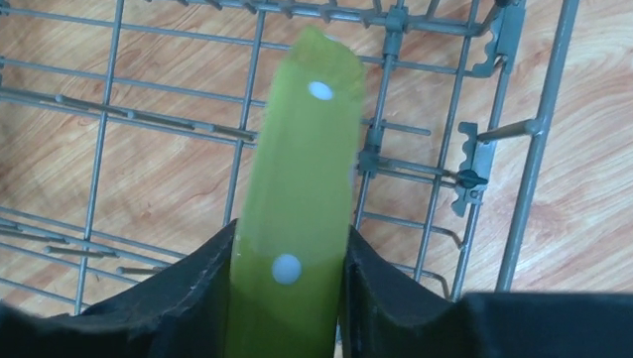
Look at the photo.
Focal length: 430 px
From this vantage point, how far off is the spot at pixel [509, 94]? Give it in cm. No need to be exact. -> I'd estimate 29 cm.
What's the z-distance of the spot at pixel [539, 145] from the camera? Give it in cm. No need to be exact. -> The depth is 14 cm.
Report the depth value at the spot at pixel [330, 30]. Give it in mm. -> The depth is 308 mm.
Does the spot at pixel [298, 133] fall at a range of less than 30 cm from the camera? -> Yes
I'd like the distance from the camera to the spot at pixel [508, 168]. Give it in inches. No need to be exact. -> 11 in.
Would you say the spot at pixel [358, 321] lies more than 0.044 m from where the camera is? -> Yes
